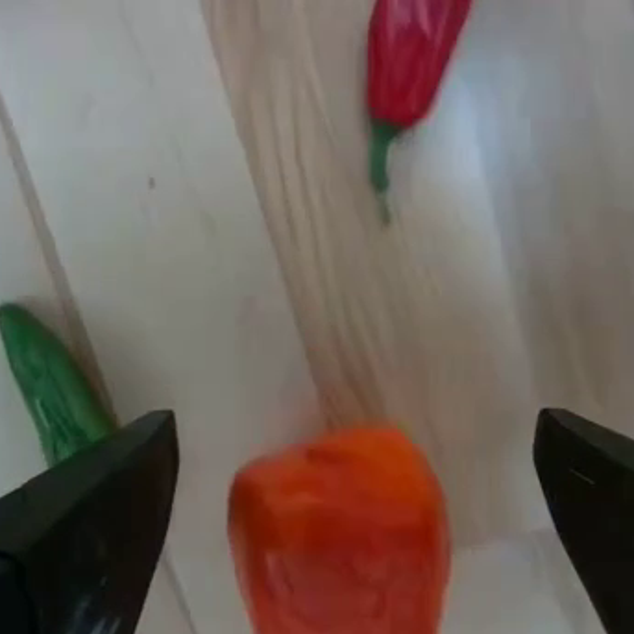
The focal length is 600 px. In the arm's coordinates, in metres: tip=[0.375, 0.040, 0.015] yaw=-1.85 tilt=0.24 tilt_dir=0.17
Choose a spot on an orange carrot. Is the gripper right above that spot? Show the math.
Orange carrot: pixel (337, 536)
Spot straight below the gripper: (360, 412)
Gap right in the picture: about -0.004 m
Gap up in the picture: about -0.016 m
Picture right, in the arm's axes = (cos(yaw), sin(yaw)) = (cos(-1.85), sin(-1.85)) = (-0.276, -0.961)
Picture up, in the arm's axes = (-sin(yaw), cos(yaw)) = (0.961, -0.276)
Move = gap right * picture right + gap up * picture up = -0.004 * (-0.276, -0.961) + (-0.016) * (0.961, -0.276) = (-0.014, 0.008) m
New position = tip + move = (0.375, 0.040) + (-0.014, 0.008) = (0.361, 0.048) m
Length of the move = sqrt((-0.014)^2 + 0.008^2) = 0.016 m
Lined up (within 0.02 m)? 0.016 < 0.02, so yes
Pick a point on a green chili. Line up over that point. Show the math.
Green chili: pixel (54, 402)
Spot straight below the gripper: (360, 412)
Gap right in the picture: about -0.063 m
Gap up in the picture: about 0.003 m
Picture right, in the arm's axes = (cos(yaw), sin(yaw)) = (cos(-1.85), sin(-1.85)) = (-0.276, -0.961)
Picture up, in the arm's axes = (-sin(yaw), cos(yaw)) = (0.961, -0.276)
Move = gap right * picture right + gap up * picture up = -0.063 * (-0.276, -0.961) + 0.003 * (0.961, -0.276) = (0.020, 0.060) m
New position = tip + move = (0.375, 0.040) + (0.020, 0.060) = (0.395, 0.100) m
Length of the move = sqrt(0.020^2 + 0.060^2) = 0.063 m
Lined up to begin with (within 0.02 m)? 0.063 >= 0.02, so no
